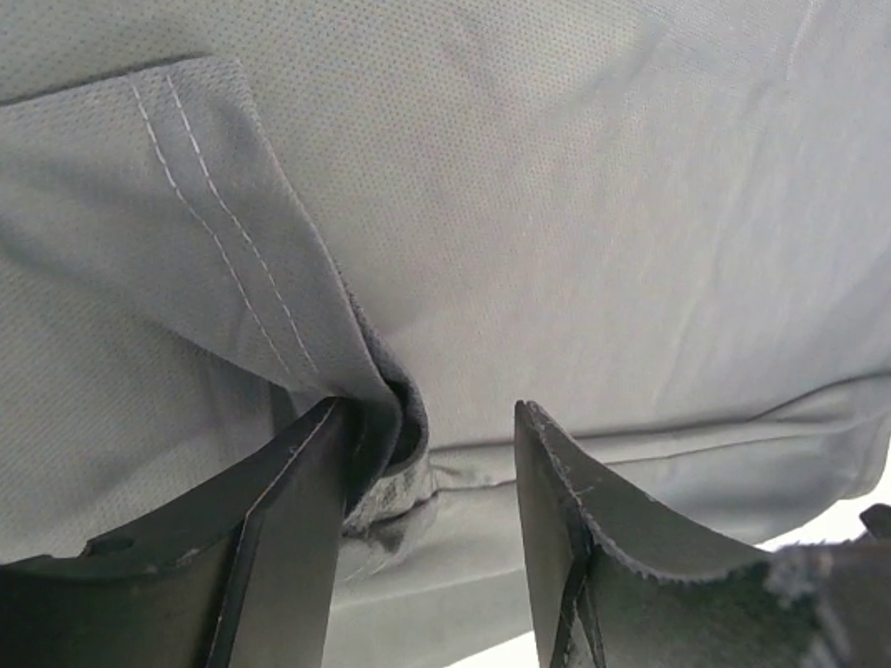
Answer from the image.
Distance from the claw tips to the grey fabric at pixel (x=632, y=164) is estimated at one hundred one millimetres.
